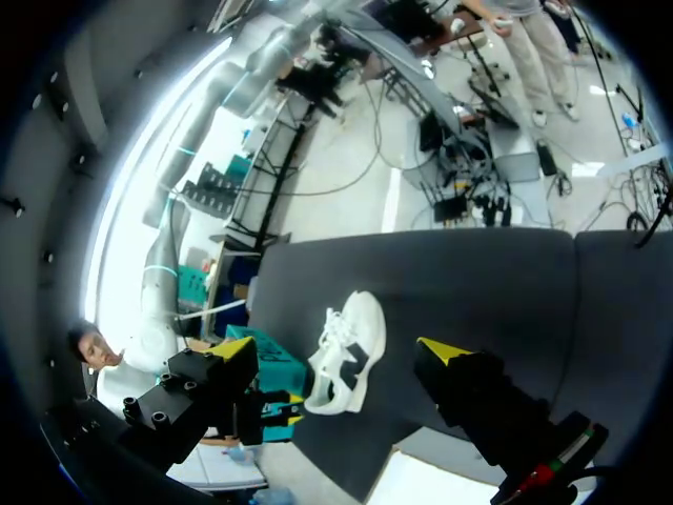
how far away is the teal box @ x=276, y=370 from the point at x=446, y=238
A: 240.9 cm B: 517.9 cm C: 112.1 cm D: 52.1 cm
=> D
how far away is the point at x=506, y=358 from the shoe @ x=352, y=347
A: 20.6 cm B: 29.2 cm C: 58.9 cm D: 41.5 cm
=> B
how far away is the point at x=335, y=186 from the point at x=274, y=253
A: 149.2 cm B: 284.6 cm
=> A
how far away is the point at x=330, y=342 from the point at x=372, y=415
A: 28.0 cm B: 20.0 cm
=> B
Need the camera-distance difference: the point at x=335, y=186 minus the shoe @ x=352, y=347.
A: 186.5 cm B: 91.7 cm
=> A
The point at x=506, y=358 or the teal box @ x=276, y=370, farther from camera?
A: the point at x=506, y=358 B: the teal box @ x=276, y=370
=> B
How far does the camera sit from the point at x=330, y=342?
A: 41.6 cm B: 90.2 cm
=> A
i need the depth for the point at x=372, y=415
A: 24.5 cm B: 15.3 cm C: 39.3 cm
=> C
